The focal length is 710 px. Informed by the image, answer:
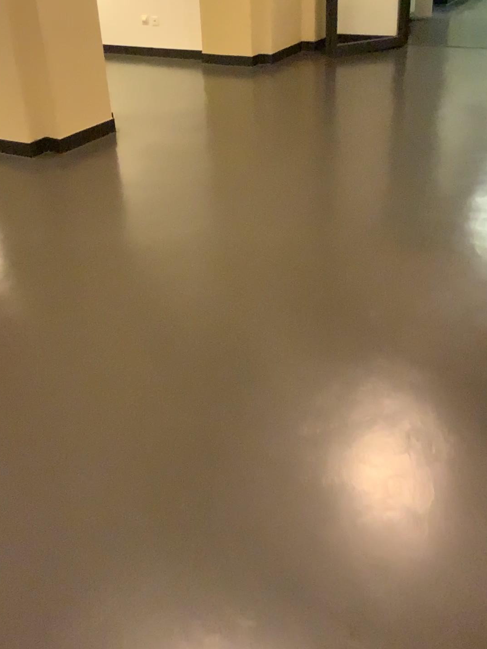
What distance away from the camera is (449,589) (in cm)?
167

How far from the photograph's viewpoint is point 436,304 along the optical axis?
2.74 m

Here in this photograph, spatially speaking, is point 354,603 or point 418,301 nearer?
point 354,603

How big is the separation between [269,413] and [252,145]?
269 cm

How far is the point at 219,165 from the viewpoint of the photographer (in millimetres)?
4204

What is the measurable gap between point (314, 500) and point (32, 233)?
219 cm

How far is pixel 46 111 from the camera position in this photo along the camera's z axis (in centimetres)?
442

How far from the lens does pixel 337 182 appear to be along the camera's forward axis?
3.90 metres

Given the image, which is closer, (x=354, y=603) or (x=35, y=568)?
(x=354, y=603)

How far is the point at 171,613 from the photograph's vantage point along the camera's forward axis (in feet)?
5.37

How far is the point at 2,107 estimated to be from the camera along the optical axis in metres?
4.45

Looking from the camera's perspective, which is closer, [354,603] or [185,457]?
[354,603]

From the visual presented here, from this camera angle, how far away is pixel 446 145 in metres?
4.36

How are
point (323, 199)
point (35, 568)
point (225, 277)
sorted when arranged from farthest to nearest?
point (323, 199) > point (225, 277) > point (35, 568)

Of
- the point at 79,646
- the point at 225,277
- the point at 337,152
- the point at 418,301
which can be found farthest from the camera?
the point at 337,152

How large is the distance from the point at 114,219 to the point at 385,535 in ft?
7.53

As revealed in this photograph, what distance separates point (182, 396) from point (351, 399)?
54 cm

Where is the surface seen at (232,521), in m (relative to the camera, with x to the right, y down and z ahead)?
(-0.03, 0.50, 1.86)

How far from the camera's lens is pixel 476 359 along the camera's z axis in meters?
2.42

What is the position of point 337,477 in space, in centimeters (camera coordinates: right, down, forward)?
(26, 41, 198)

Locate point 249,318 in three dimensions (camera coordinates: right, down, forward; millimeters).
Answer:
(23, -25, 2720)

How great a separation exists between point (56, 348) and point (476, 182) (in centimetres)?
244

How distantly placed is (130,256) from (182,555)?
1718 mm
